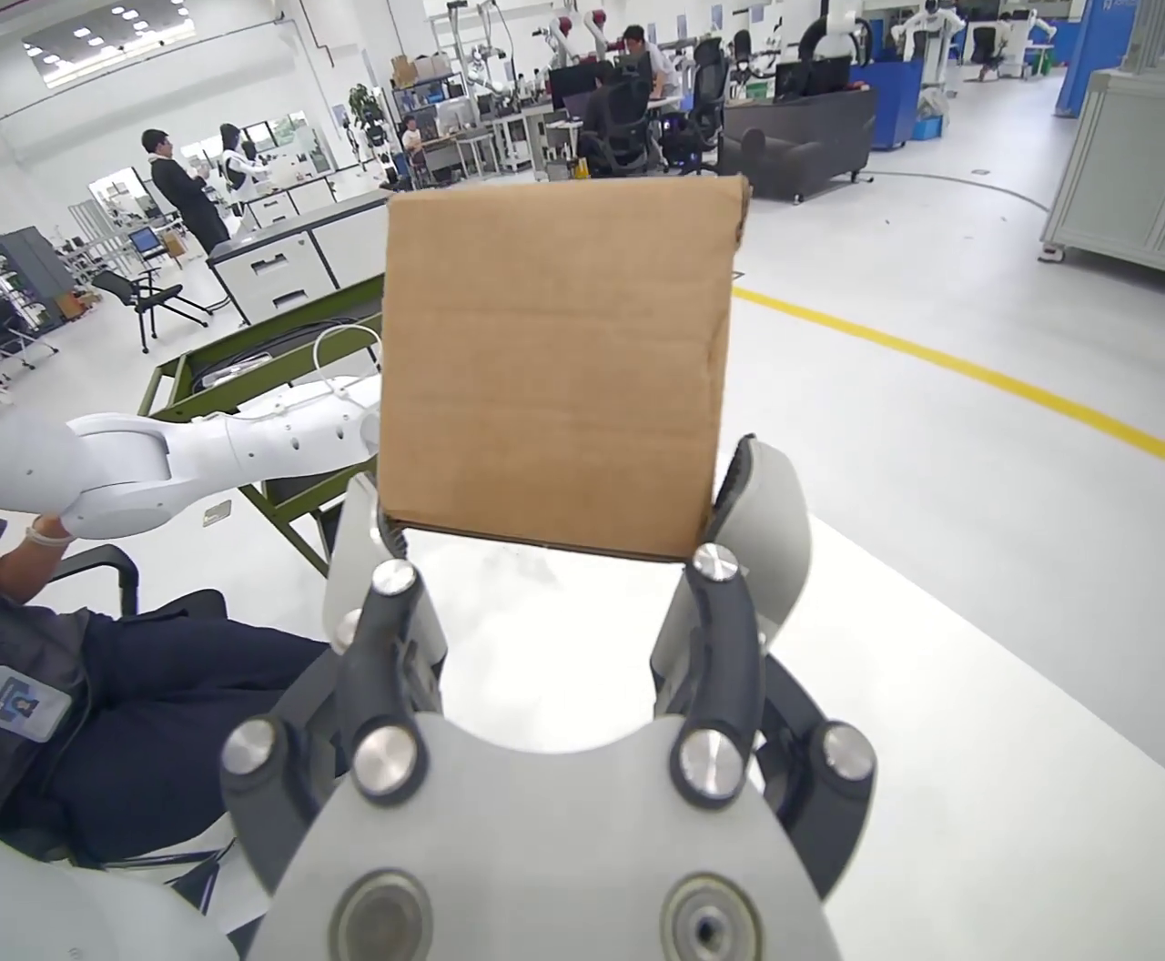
> how wide the carton is? (Unit: inches) No need to be exact. Leave out the unit.
3
> Which one's further back, the dark green cart or the carton?
dark green cart
